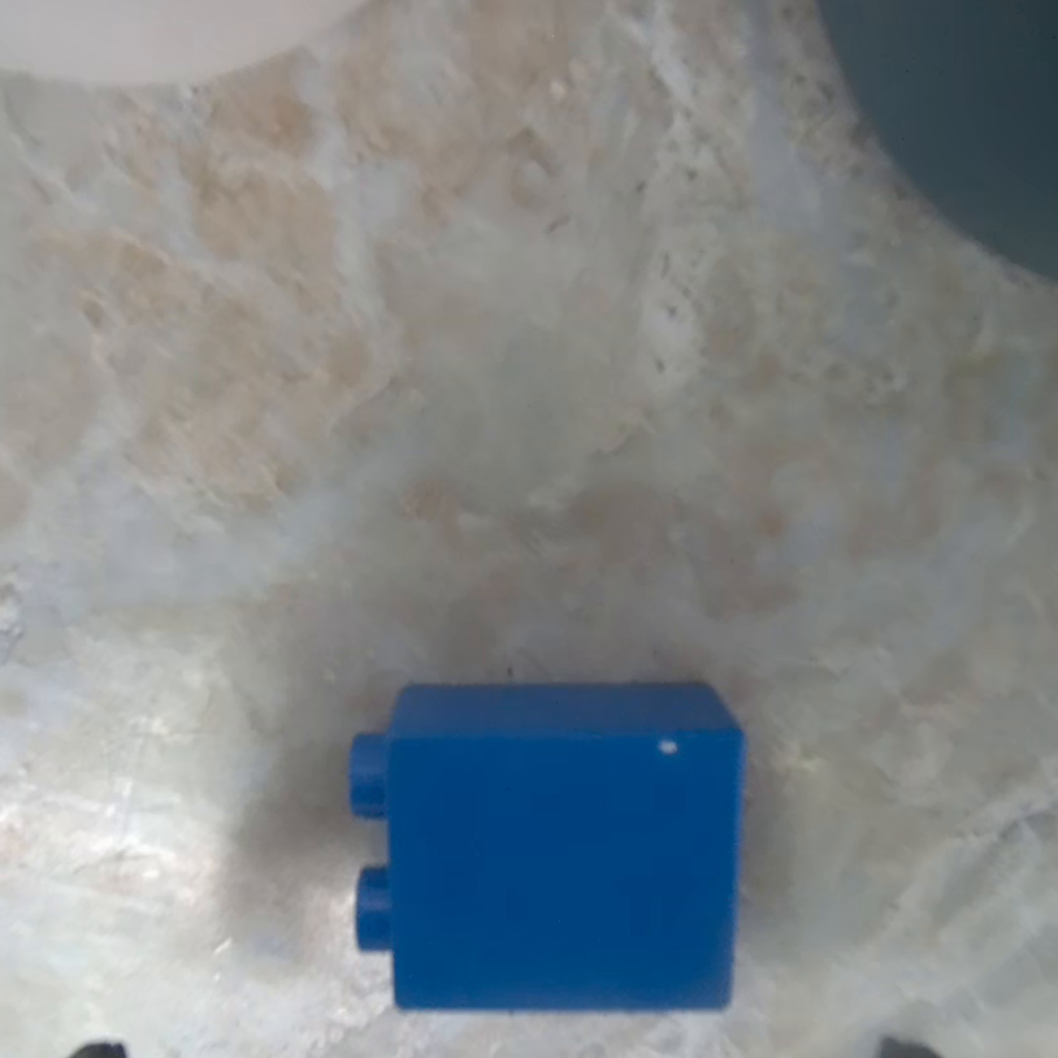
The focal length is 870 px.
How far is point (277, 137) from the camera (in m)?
0.094
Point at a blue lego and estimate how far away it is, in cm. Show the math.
Location: (555, 890)
Endpoints: (389, 847), (738, 847)
Span in pixels = 738 - 389 = 349 px
True span ≈ 3.8 cm
Depth = focal length · true span / span in pixels = 870 · 3.8 / 349 = 9.5 cm
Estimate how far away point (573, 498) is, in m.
0.102
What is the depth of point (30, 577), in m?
0.105
